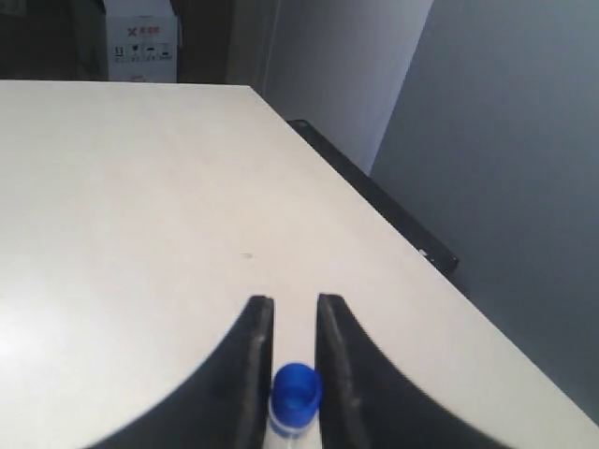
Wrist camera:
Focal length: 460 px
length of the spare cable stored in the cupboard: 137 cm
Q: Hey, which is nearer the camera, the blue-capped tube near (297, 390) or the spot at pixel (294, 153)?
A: The blue-capped tube near (297, 390)
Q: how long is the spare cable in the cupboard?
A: the spare cable is 137 cm long.
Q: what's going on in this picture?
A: a dark two-fingered gripper is over a pale tabletop with a small blue-topped item between its fingers, with a grey panel on the right and a white box in the background.
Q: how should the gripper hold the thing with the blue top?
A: gently, by its sides
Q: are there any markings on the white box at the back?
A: yes, it has some red characters with a row of small dark symbols below them.
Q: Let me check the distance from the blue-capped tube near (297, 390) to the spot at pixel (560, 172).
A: 71.1 centimeters
